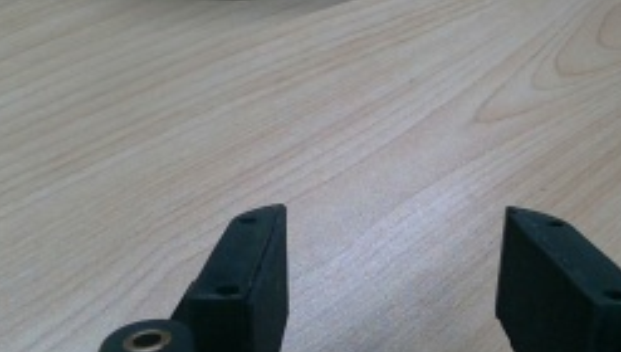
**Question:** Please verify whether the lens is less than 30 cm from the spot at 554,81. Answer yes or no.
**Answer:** yes

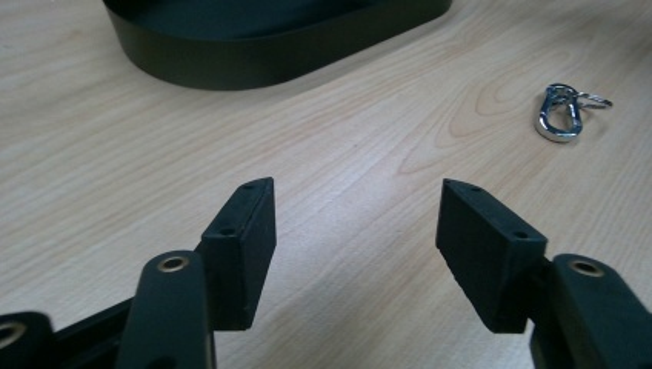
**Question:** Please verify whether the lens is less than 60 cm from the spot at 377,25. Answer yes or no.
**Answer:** yes

